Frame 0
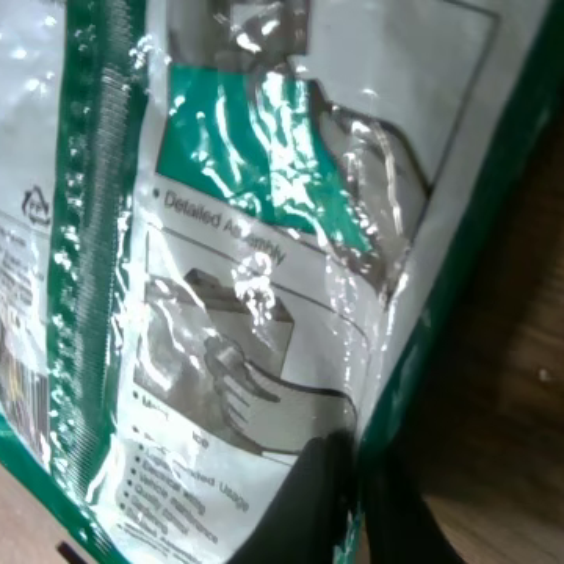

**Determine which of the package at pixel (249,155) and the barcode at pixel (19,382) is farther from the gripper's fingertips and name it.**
the barcode

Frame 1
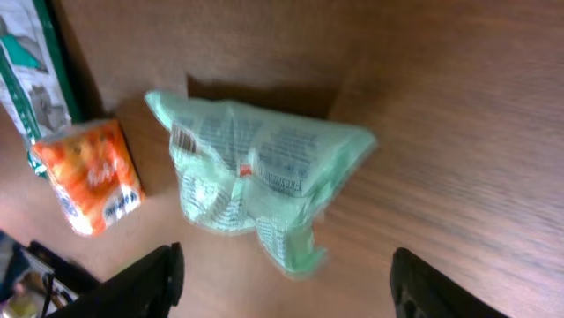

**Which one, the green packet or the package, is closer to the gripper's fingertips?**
the green packet

